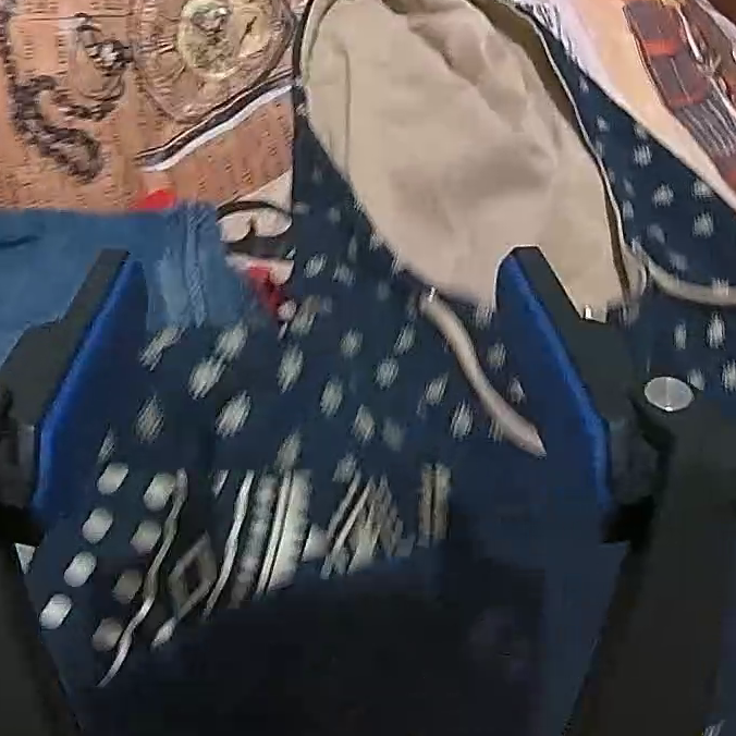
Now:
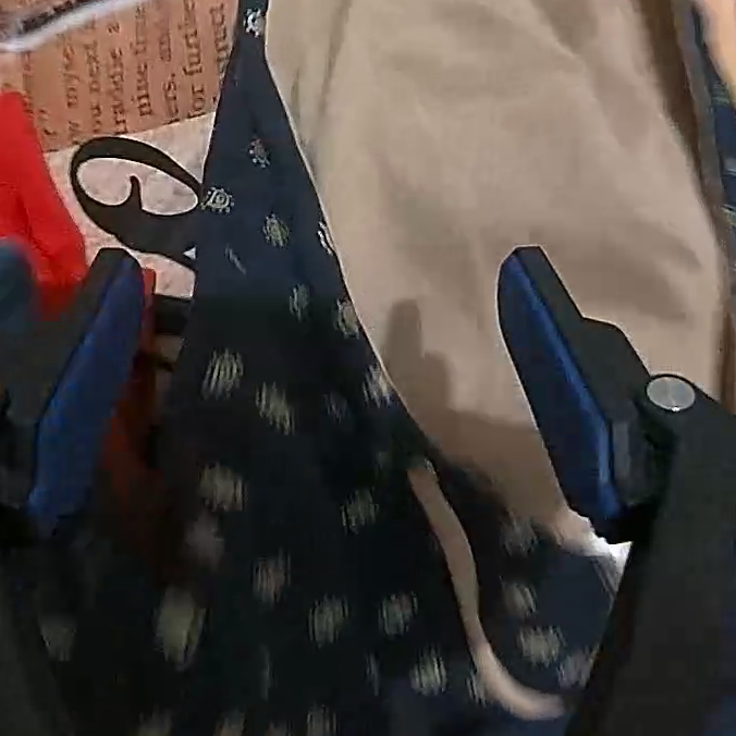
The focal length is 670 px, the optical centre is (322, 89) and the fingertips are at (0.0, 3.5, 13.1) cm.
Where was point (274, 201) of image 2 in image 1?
[331, 200]
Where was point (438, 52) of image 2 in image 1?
[404, 103]
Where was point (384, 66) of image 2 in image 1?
[376, 117]
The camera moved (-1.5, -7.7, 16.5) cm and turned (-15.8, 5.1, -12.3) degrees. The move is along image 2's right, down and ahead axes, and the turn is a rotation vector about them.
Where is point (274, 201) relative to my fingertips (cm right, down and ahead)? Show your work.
Match in image 1: (331, 200)
Lens distortion: small
Corrected for the turn = (331, 200) rotated by (15.8, -5.1, 12.3) degrees = (268, 8)
Parallax in y = 8 − 201 = -193 px
Pixels from centre = 8 − 89 = -81 px
Depth = (focal length × move down − pixels from centre × move ahead) ÷ parallax = (670 × (-7.7) − (-81) × 16.5) ÷ (-193) = (-5159 − (-1336.5)) ÷ (-193) = -3822.5 ÷ (-193) = 19.8 cm
Right of the camera = (x − centre x) × depth ÷ focal length = (274 − 322) × 19.8 ÷ 670 = -1.4 cm
Down from the camera = (y − centre y) × depth ÷ focal length = (201 − 89) × 19.8 ÷ 670 = 3.3 cm
Offset = (right, down, depth) − fingertips = (-1.4, 3.3, 19.8) − (0.0, 3.5, 13.1) = (-1.4, -0.2, 6.7) cm
If I closed now, would that point be between the fingertips? no
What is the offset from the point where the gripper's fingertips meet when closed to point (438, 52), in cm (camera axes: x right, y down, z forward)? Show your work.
Match in image 1: (404, 103)
Lens distortion: small
Corrected for the turn = (404, 103) rotated by (15.8, -5.1, 12.3) degrees = (361, -72)
Parallax in y = -72 − 52 = -124 px
Pixels from centre = -72 − 89 = -161 px
Depth = (focal length × move down − pixels from centre × move ahead) ÷ parallax = (670 × (-7.7) − (-161) × 16.5) ÷ (-124) = (-5159 − (-2656.5)) ÷ (-124) = -2502.5 ÷ (-124) = 20.2 cm
Right of the camera = (x − centre x) × depth ÷ focal length = (438 − 322) × 20.2 ÷ 670 = 3.5 cm
Down from the camera = (y − centre y) × depth ÷ focal length = (52 − 89) × 20.2 ÷ 670 = -1.1 cm
Offset = (right, down, depth) − fingertips = (3.5, -1.1, 20.2) − (0.0, 3.5, 13.1) = (3.5, -4.6, 7.1) cm
If I closed now, would that point be between the fingertips? no
